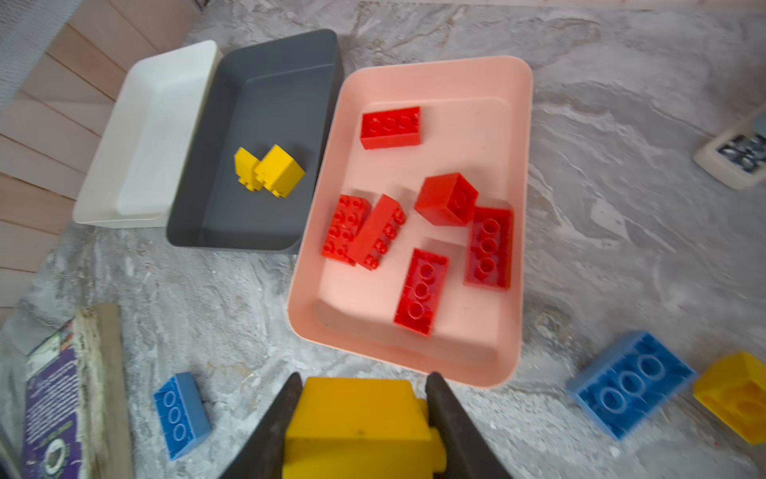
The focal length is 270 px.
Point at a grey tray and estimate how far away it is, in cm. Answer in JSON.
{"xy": [275, 87], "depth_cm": 38.8}
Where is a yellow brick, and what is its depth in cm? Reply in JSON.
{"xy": [280, 173], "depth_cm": 29.4}
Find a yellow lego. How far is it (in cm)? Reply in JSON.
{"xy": [360, 431], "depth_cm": 7.1}
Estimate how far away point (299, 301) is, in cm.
25.0
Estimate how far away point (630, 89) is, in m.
0.250
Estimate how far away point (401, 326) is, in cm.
24.4
